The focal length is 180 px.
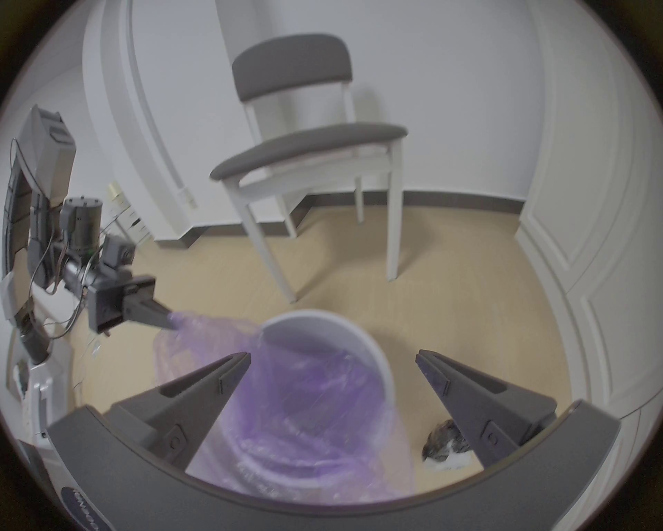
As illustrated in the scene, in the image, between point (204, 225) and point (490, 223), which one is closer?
point (490, 223)

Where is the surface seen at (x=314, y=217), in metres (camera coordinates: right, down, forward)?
(-0.093, -0.264, 0.955)

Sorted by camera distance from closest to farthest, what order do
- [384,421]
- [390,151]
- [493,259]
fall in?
1. [384,421]
2. [390,151]
3. [493,259]

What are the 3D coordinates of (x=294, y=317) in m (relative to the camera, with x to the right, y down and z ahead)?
(-0.057, 0.078, 0.262)

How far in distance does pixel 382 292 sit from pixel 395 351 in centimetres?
18.7

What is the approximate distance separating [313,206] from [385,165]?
74.6cm

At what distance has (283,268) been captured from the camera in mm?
713

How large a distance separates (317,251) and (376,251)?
0.793ft

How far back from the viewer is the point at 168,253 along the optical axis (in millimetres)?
1074

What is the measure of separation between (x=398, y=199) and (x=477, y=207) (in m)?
0.725

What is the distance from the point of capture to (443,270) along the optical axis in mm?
550

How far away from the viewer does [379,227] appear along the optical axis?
782 millimetres

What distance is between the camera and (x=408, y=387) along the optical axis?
343mm

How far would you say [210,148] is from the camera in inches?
23.91

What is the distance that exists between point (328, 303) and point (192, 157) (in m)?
0.941

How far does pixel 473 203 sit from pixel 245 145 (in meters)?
1.087

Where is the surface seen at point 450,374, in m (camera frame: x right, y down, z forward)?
(0.052, 0.048, 0.062)

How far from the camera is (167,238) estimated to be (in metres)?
1.010

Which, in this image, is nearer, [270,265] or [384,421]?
[384,421]

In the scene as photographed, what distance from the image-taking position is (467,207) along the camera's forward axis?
0.766 metres

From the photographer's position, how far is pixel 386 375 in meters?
0.181

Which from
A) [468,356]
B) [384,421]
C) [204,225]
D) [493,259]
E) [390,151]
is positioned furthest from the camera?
[204,225]

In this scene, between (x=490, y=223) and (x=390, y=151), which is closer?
(x=390, y=151)
